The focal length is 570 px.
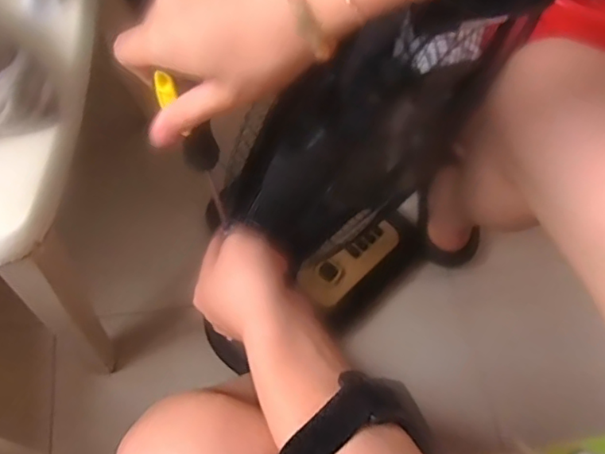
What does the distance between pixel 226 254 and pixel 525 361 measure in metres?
0.64

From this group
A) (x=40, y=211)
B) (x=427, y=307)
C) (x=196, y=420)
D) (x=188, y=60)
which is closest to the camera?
(x=188, y=60)

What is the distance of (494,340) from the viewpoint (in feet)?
2.94

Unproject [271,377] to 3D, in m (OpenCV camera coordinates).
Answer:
(-0.018, 0.085, 0.332)

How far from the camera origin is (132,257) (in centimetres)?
85.2

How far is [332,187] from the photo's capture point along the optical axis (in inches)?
29.84

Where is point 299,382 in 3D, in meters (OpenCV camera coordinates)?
(-0.003, 0.085, 0.323)

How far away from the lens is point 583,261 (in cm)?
46.8

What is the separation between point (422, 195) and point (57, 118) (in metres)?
0.60

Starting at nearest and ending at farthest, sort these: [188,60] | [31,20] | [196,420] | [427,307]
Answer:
1. [188,60]
2. [196,420]
3. [31,20]
4. [427,307]

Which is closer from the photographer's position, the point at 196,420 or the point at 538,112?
the point at 196,420

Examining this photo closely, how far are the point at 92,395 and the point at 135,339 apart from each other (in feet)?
0.31

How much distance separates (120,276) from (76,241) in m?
0.08

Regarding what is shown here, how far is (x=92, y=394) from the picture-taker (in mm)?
811

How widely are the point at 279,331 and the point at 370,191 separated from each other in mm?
445

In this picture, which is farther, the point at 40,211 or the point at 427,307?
the point at 427,307

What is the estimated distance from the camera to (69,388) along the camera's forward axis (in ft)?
2.70

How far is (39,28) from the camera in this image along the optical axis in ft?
1.57

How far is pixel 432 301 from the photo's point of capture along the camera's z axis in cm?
90.8

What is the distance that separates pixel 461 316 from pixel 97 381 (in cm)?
54.8

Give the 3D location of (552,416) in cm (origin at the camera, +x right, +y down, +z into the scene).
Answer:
(35.3, 26.7, 86.6)

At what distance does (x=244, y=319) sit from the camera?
1.191 ft

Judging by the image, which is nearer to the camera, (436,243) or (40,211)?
(40,211)
